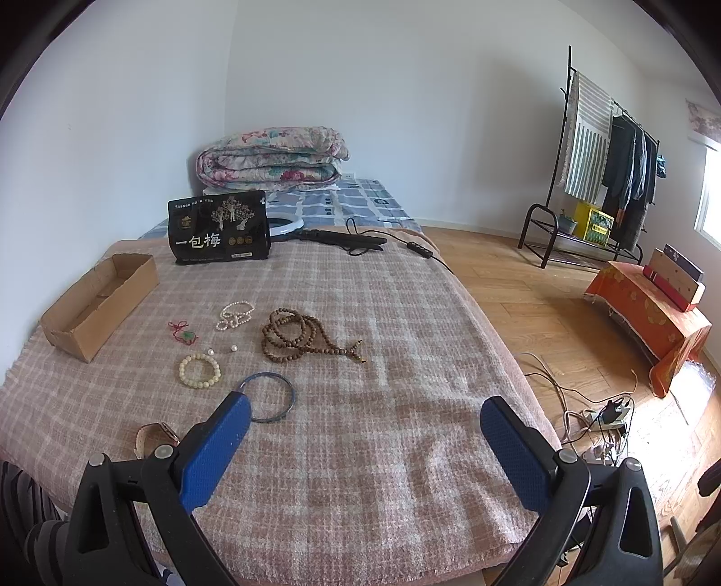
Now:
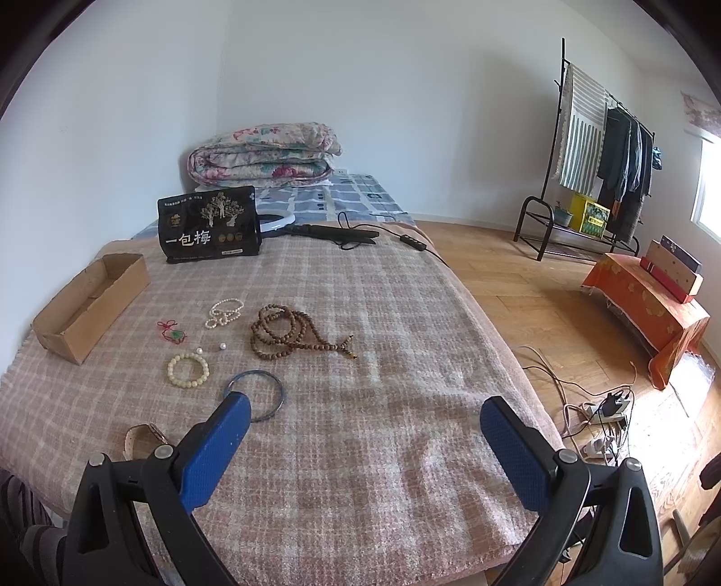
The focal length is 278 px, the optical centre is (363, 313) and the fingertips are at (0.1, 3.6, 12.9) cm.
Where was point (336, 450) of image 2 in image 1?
[345, 451]
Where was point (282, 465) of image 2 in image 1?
[293, 464]
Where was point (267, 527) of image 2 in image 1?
[278, 524]
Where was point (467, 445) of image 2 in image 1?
[470, 447]
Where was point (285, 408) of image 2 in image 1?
[296, 409]
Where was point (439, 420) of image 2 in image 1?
[444, 423]
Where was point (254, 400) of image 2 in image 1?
[265, 401]
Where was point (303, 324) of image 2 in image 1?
[313, 329]
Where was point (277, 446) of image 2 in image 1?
[288, 446]
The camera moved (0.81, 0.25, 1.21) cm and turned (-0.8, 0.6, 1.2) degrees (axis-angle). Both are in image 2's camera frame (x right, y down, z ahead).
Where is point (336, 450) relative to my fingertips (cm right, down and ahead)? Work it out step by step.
In image 1: (345, 451)
Lens distortion: small
With the camera's turn undone = (345, 451) rotated by (0.8, -0.6, -1.2) degrees = (345, 447)
Disparity in x = 345 - 336 = 9 px, too small to triangulate
Depth by eye: about 24.2 cm
Right of the camera: about -2.6 cm
Down from the camera: about 13.2 cm
From the fingertips = (right, down, depth) - fingertips = (-2.6, 13.2, 24.2) - (0.1, 3.6, 12.9) = (-2.7, 9.6, 11.3) cm
Between the fingers? no
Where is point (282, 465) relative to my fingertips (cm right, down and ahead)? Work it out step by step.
In image 1: (293, 464)
Lens distortion: too large to triangulate
Depth by eye: about 22.3 cm
Right of the camera: about -7.5 cm
Down from the camera: about 14.1 cm
From the fingertips = (right, down, depth) - fingertips = (-7.5, 14.1, 22.3) - (0.1, 3.6, 12.9) = (-7.6, 10.5, 9.4) cm
Between the fingers? no
